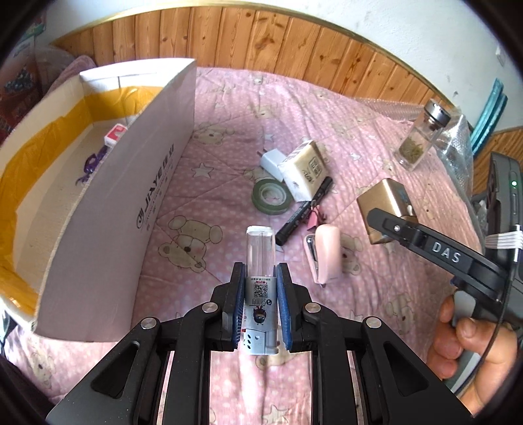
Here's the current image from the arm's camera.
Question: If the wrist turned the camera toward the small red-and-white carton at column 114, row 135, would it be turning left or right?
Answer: left

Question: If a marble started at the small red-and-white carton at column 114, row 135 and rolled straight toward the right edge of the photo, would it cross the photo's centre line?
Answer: yes

